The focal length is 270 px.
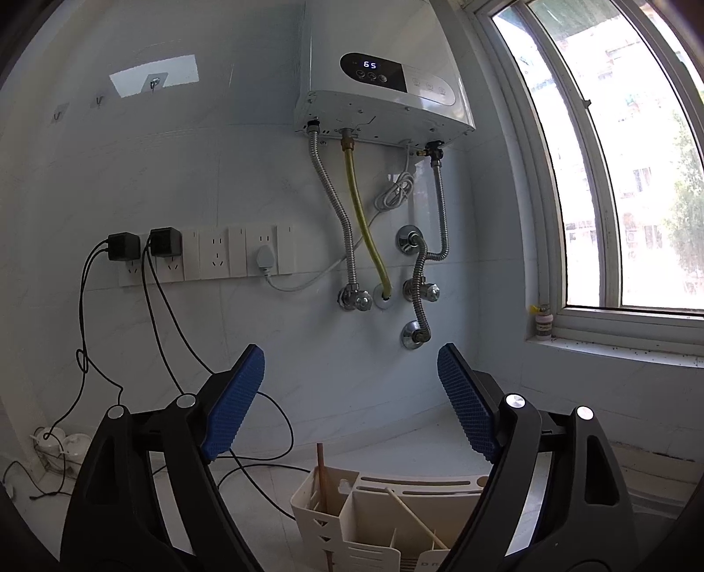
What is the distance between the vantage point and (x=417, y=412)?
590 mm

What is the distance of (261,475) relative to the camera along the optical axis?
419 mm

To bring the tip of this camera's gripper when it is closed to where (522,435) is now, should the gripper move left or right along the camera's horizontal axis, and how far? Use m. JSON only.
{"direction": "right", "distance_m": 0.048}

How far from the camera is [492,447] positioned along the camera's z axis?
6.0 centimetres

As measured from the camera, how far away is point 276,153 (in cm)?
46.7

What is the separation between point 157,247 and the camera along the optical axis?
336mm

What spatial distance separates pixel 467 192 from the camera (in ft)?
2.083

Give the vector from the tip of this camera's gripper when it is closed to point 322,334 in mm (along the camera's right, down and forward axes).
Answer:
(-54, 70, 377)

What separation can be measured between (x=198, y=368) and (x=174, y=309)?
0.117 m

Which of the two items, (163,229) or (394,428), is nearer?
(163,229)

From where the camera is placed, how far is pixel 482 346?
2.119 feet

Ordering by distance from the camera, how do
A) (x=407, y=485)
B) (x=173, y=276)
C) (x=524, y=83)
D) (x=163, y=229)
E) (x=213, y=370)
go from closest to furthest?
1. (x=407, y=485)
2. (x=163, y=229)
3. (x=173, y=276)
4. (x=213, y=370)
5. (x=524, y=83)

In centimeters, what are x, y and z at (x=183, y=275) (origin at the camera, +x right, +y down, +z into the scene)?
(-29.0, -0.5, 40.8)

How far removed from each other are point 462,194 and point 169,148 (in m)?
0.679

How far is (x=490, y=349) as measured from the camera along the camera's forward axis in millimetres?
618

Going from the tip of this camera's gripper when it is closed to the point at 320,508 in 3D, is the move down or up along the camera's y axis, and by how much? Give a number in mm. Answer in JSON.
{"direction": "down", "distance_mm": 258}

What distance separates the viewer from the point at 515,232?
0.531 metres

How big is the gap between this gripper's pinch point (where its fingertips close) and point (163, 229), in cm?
37.0

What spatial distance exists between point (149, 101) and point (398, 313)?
2.383 feet

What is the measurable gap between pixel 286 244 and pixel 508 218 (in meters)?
0.495

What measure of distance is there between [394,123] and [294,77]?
262 mm

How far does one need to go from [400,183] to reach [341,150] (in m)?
0.138

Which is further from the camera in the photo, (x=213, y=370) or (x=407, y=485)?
(x=213, y=370)

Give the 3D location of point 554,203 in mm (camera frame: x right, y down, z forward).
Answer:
(475, -174, 479)

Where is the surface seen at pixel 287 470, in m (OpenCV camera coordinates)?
(-0.129, 0.395, 0.445)

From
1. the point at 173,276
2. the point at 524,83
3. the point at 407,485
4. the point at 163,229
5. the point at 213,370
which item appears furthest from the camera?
the point at 524,83

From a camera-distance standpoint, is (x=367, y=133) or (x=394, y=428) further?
(x=394, y=428)
